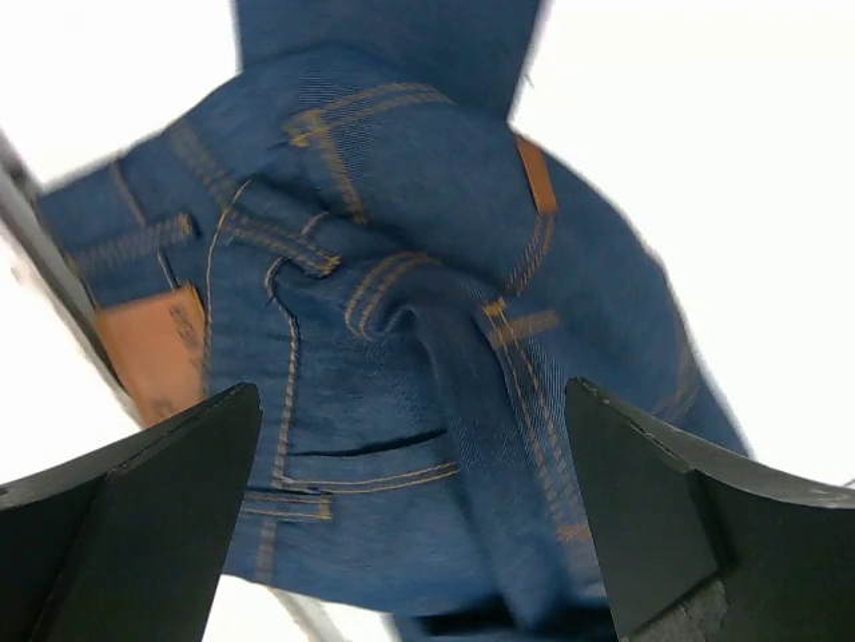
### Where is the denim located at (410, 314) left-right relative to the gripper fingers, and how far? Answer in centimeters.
left by 0.1 centimetres

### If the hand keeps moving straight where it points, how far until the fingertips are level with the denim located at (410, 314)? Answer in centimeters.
approximately 3.2 centimetres

